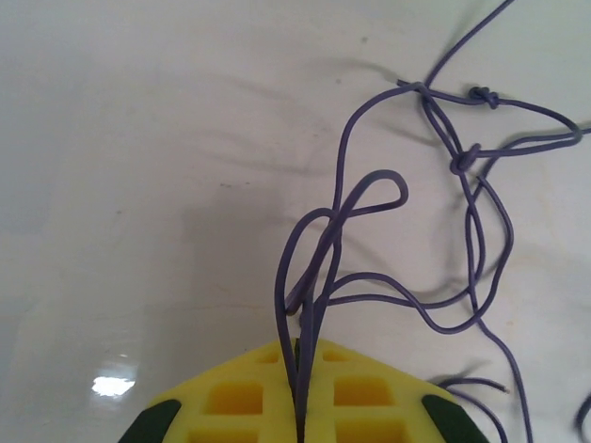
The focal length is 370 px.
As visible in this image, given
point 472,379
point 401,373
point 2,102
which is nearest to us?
point 401,373

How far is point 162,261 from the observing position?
107 millimetres

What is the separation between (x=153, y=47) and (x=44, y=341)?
89mm

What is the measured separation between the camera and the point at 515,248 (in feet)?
0.41

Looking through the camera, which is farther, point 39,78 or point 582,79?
point 582,79

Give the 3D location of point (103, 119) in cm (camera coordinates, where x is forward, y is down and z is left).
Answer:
(10.4, -2.9, 5.5)

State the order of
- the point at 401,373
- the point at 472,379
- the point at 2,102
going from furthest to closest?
the point at 472,379 > the point at 2,102 > the point at 401,373

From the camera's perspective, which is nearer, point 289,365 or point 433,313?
point 289,365

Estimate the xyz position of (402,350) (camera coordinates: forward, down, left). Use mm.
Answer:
(118, 41, -34)

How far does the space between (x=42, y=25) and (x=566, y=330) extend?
0.19 metres

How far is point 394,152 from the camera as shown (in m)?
0.12

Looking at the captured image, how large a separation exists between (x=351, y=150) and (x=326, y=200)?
0.059ft

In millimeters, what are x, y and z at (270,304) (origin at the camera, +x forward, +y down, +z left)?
(112, 25, 8)

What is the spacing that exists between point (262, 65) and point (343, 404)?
0.09 metres

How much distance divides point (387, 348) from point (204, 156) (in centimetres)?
8.2

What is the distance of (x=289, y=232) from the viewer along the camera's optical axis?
11.3 cm

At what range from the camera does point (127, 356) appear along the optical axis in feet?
0.34

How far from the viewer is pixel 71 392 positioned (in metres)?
0.10

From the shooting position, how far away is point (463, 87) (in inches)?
4.83

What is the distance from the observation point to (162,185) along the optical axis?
0.351 ft

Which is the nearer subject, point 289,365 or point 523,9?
point 289,365

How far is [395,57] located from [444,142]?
0.03 meters

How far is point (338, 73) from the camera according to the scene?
0.12 meters
